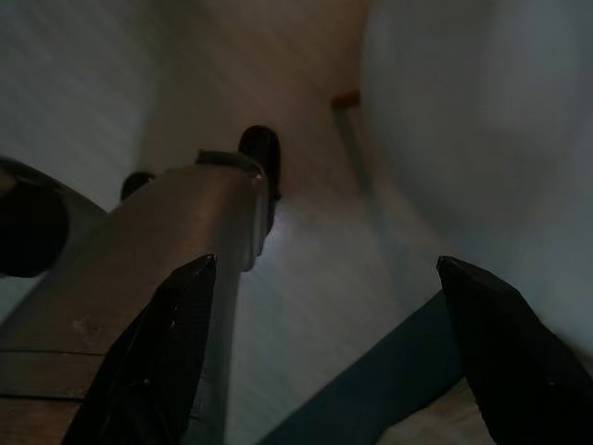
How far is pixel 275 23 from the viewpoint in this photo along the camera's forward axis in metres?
0.568

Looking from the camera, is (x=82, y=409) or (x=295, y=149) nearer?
(x=82, y=409)

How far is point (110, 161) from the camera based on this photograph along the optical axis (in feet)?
1.987

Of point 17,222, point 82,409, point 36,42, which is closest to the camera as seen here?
point 82,409

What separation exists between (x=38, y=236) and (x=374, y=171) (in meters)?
0.477

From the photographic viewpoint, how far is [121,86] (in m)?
0.582

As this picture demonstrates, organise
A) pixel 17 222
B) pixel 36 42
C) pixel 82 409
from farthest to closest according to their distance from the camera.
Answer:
1. pixel 36 42
2. pixel 17 222
3. pixel 82 409

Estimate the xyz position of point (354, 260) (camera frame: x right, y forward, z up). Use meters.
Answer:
(0.099, 0.645, -0.073)

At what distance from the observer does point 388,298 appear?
2.163 feet

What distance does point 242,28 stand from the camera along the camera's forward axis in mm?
569

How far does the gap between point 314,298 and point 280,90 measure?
1.150 feet

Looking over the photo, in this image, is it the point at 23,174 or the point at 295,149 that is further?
the point at 295,149

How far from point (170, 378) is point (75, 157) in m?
0.634

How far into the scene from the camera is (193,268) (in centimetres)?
10.2

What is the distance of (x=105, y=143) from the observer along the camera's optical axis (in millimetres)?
599

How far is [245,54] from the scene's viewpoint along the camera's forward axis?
1.894 ft

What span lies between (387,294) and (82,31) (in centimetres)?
64.1

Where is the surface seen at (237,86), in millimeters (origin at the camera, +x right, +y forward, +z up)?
(-93, 588, 206)

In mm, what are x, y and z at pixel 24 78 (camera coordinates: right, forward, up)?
(-417, 574, 214)

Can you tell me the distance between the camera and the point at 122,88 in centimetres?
58.3

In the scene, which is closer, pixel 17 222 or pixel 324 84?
pixel 17 222

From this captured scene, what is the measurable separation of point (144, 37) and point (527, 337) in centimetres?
63.9

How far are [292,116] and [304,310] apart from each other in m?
0.329
